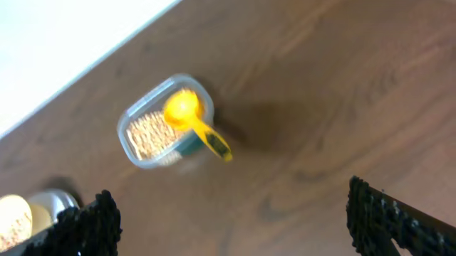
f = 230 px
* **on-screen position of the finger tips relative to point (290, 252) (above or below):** above
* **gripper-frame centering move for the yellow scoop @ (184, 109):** left 7.1 cm, down 6.1 cm
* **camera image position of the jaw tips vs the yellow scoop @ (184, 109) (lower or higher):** lower
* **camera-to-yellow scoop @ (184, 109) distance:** 38.2 cm
